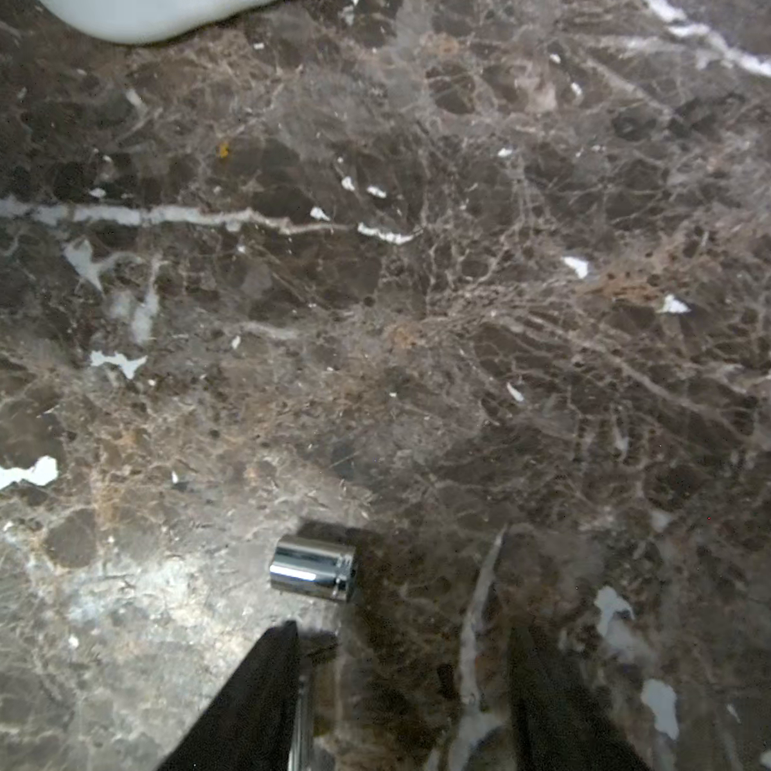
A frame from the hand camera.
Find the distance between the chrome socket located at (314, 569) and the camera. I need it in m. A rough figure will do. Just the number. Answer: 0.11
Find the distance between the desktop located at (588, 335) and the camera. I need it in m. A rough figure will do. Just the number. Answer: 0.12
